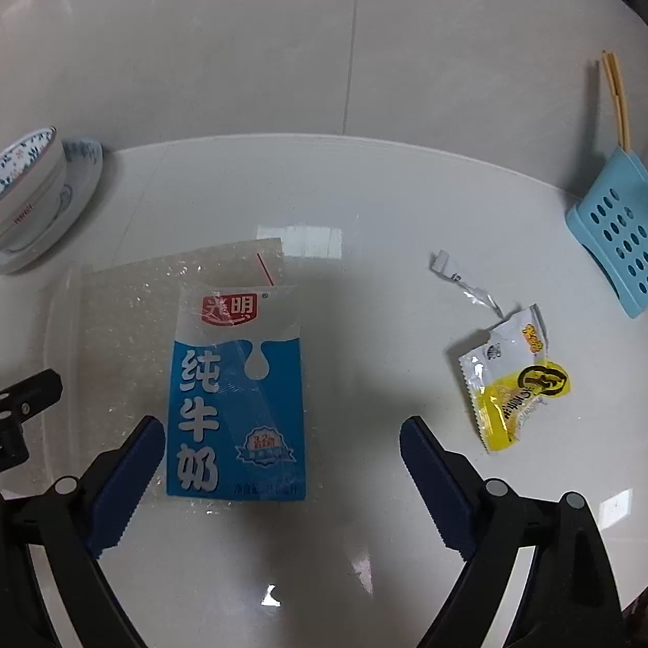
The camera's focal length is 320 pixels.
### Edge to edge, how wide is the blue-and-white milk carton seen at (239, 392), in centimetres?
Somewhere near 6.3 cm.

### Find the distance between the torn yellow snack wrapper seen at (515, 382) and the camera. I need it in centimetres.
The depth is 17.8 cm.

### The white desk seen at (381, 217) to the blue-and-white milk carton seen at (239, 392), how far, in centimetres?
Straight line: 18.7 cm.

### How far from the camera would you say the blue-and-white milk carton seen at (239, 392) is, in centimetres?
Looks like 14.3 cm.

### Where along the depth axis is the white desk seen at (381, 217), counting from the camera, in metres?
Approximately 0.241 m.

